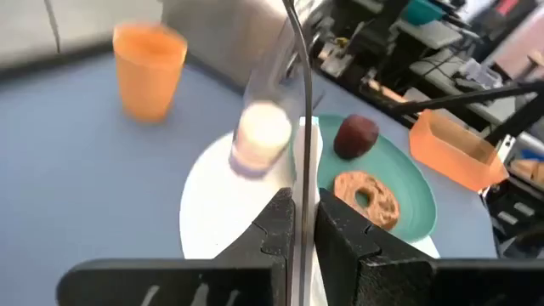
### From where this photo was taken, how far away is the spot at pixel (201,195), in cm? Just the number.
33.5

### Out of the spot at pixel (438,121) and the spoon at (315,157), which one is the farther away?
spot at pixel (438,121)

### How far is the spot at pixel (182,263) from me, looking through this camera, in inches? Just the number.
1.4

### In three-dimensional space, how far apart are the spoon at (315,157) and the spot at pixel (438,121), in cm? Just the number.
68.9

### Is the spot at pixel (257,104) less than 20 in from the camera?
yep

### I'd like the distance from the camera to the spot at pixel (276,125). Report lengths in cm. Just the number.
31.7

